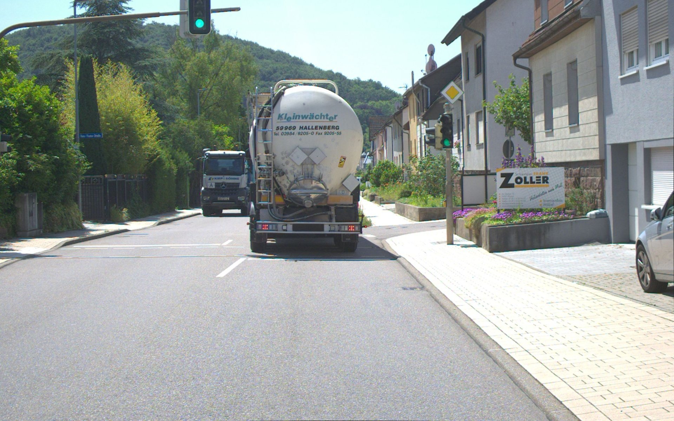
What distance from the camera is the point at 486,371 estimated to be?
9.96 m

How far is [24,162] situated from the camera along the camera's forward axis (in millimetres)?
33794

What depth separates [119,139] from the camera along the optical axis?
172ft

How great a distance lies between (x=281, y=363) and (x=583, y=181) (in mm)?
20082

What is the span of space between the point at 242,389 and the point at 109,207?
4086 centimetres

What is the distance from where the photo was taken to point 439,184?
158 feet

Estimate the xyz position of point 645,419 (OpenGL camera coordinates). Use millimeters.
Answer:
(1915, -1311, -7425)

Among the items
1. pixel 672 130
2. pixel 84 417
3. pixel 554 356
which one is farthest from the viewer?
pixel 672 130

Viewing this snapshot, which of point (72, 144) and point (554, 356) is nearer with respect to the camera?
point (554, 356)

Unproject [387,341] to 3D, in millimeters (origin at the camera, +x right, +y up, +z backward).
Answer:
(518, -1325, -11890)

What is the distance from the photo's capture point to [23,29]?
28635 mm

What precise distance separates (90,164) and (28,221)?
6.58m

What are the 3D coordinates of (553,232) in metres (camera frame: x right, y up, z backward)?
(4.72, -0.55, -25.93)

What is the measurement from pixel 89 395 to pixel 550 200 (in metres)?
19.2

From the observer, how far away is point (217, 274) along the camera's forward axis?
2084 centimetres

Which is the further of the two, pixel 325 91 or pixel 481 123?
pixel 481 123

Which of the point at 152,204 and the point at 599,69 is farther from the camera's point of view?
the point at 152,204

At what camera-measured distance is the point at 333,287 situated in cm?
1835

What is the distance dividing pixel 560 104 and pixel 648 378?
24651mm

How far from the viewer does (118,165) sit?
168 feet

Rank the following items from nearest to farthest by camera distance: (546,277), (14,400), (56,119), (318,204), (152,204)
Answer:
(14,400), (546,277), (318,204), (56,119), (152,204)

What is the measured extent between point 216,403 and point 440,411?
1584 millimetres

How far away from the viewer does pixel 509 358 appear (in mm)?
10459
